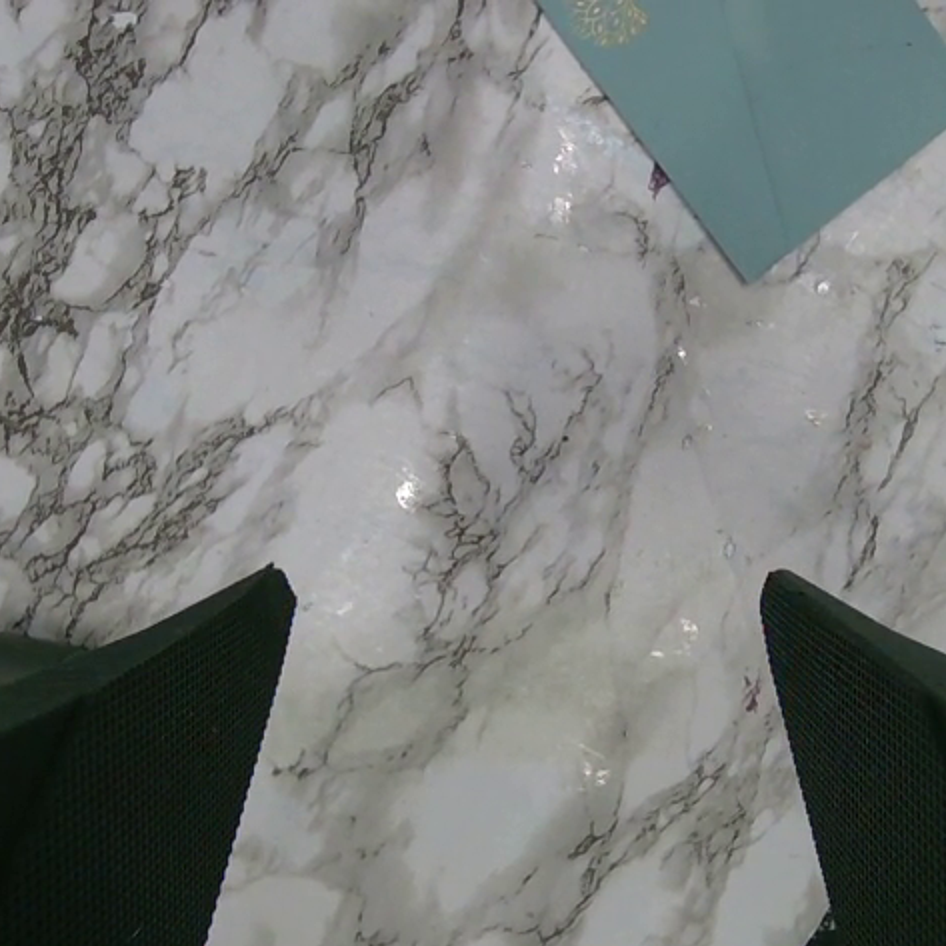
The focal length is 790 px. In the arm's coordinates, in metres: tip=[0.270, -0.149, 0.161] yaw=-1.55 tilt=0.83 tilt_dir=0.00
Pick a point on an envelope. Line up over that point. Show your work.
Envelope: pixel (775, 109)
Where the gripper would land: (534, 524)
Error right in the image ≈ 0.088 m
Error up in the image ≈ 0.151 m
Image right, in the arm's axes = (cos(yaw), sin(yaw)) = (cos(-1.55), sin(-1.55)) = (0.021, -1.000)
Image up, in the arm's axes = (-sin(yaw), cos(yaw)) = (1.000, 0.021)
Move = error right × image right + error up × image up = 0.088 × (0.021, -1.000) + 0.151 × (1.000, 0.021) = (0.153, -0.085) m
New position = tip + move = (0.270, -0.149) + (0.153, -0.085) = (0.423, -0.234) m
Length of the move = √(0.153² + (-0.085)²) = 0.175 m
Lined up already (within 0.02 m)? 0.175 ≥ 0.02, so no
